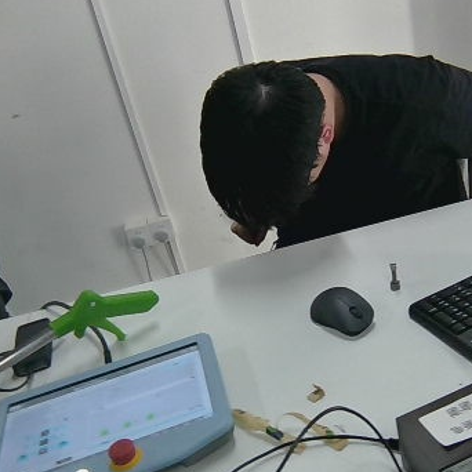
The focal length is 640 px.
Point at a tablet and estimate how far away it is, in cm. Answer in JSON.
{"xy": [101, 429], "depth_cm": 76.9}
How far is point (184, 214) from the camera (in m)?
2.38
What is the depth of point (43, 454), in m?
0.75
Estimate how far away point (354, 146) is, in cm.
110.5
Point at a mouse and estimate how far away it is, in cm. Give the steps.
Pixel: (340, 309)
Opposite edges: (315, 298), (371, 321)
Apparent size = √((371 - 315)² + (321 - 298)²) = 61 px
Actual size ≈ 9.0 cm
Distance = focal length · actual size / apparent size = 640 · 9.0 / 61 = 94.4 cm
